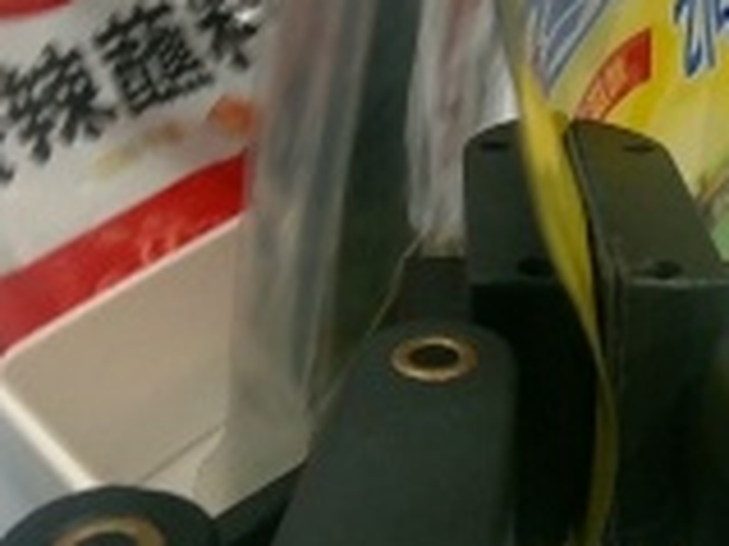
[request] I need to know: is the point at (103, 245) nearer the camera than the point at (612, 323) is? Write 1 for yes and 0 for no.
[reply] 0
[request] What distance is the point at (405, 328) from the camera at? [cm]
[reply] About 8.4 centimeters.
[request] How far from the camera would you say the point at (690, 263) is? [cm]
[reply] That's 8.3 centimeters.
